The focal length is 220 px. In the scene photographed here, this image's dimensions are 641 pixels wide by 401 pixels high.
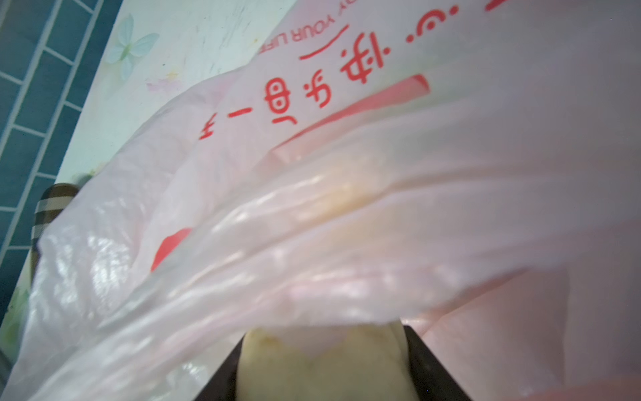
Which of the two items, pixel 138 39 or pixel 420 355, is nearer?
pixel 420 355

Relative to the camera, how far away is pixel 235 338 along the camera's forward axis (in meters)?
0.10

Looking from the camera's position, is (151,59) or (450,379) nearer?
(450,379)

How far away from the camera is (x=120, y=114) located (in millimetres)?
359

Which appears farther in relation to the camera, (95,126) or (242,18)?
(95,126)

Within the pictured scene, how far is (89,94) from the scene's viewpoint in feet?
1.30

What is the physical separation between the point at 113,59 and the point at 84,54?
50 millimetres

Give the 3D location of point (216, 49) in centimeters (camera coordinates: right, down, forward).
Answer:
(-14.6, -20.2, 31.1)

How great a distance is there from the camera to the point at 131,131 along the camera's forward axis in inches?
13.50

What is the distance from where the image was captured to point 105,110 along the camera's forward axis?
37.3cm

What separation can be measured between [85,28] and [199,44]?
23.9 centimetres

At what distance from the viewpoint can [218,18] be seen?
32.1 cm

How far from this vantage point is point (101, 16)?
0.39 m

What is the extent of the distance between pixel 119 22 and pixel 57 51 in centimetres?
10.6

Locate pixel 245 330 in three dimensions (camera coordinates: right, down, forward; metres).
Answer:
(-0.033, 0.051, 0.098)

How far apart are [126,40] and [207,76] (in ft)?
0.73

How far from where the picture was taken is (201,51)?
12.62 inches

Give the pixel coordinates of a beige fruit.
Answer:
[325, 364]
